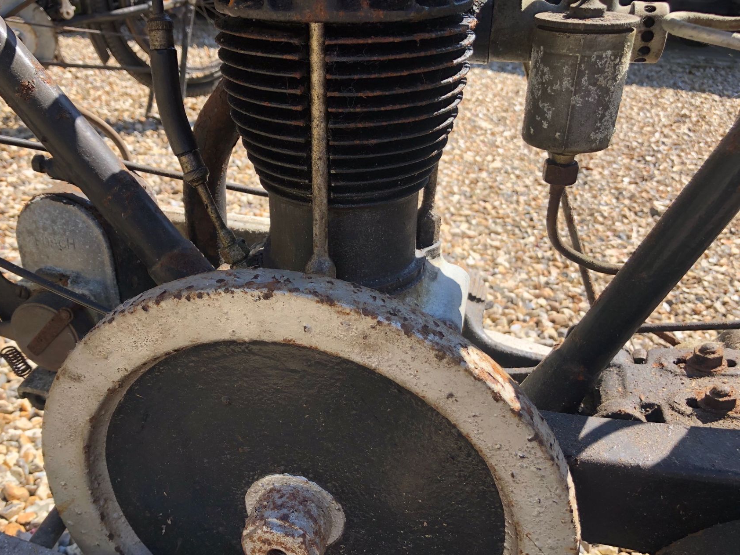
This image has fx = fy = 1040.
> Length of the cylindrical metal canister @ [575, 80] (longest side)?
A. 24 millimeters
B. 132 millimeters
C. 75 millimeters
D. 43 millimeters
C. 75 millimeters
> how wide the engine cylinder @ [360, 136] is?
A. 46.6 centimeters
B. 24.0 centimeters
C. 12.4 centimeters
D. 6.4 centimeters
C. 12.4 centimeters
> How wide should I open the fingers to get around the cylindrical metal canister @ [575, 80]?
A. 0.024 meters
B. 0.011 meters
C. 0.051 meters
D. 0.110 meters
C. 0.051 meters
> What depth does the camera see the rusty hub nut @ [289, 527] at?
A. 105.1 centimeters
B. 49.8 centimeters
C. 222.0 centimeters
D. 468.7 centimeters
B. 49.8 centimeters
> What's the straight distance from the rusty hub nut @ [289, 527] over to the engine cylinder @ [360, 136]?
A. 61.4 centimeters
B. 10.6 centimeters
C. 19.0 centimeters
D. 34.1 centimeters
C. 19.0 centimeters
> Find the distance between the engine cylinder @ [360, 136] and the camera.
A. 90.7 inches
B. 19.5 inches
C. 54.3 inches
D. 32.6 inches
B. 19.5 inches
